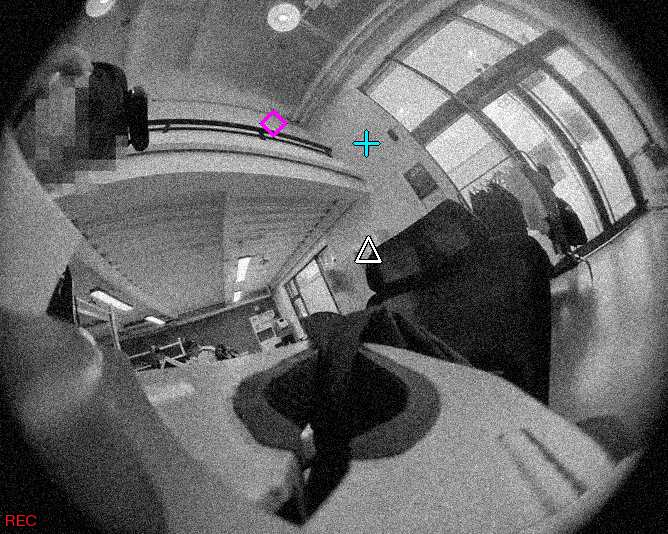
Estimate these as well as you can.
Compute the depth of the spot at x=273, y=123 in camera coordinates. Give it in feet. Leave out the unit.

7.9

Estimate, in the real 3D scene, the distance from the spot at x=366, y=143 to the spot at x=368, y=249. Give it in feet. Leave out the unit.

5.9

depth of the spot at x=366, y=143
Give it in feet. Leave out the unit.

7.4

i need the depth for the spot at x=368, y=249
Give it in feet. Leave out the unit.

7.3

